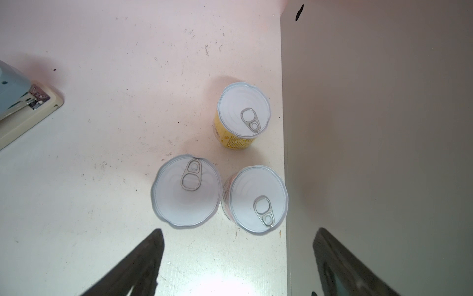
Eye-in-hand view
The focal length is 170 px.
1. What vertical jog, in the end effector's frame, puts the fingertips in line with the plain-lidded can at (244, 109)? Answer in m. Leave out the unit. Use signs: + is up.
0.029
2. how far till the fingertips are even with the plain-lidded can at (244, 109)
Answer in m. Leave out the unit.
0.155
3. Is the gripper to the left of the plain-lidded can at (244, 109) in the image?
Yes.
